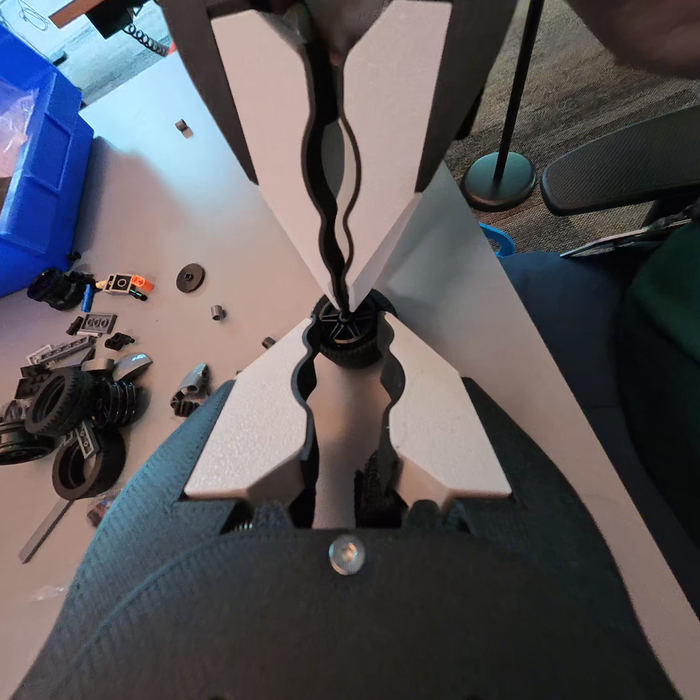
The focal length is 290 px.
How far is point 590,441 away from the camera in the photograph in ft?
0.41

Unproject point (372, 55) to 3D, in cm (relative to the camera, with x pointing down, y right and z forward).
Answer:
(-7.6, 0.6, 7.6)

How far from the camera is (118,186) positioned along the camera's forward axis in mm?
286

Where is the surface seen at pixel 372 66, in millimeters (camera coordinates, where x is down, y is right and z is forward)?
(-75, 6, 77)

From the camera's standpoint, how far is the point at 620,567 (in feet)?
0.36

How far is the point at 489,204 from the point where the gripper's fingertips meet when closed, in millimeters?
1097

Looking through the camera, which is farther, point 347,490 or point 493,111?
point 493,111

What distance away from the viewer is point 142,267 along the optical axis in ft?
0.79

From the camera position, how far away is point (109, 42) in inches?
94.87

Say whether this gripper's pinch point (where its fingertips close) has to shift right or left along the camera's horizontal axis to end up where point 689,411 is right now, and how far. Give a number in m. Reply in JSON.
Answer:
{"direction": "right", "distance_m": 0.205}

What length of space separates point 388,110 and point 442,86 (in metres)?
0.01

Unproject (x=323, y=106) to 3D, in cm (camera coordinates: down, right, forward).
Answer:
(-7.8, -0.8, 9.5)

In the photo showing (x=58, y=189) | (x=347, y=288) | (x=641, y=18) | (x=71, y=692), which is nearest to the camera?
(x=71, y=692)

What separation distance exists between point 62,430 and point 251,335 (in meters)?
0.13

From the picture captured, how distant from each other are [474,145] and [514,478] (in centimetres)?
141.5

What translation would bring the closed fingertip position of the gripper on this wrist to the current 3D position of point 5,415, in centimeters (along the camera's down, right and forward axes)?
(6.6, -26.7, 7.6)

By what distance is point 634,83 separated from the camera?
1.02 metres

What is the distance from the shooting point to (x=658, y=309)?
197 mm

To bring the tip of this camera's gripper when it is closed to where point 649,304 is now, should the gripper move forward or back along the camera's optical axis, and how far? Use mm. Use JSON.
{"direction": "forward", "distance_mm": 54}

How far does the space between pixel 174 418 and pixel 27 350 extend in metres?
0.18

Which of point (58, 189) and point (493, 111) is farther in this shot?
point (493, 111)

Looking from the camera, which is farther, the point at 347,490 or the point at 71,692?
the point at 347,490

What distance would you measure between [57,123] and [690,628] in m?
0.52

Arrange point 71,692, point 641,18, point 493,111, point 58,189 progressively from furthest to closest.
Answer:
1. point 493,111
2. point 58,189
3. point 641,18
4. point 71,692

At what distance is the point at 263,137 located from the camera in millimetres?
95

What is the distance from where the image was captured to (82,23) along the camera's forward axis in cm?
268.2

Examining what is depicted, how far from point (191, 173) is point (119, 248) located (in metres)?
0.09
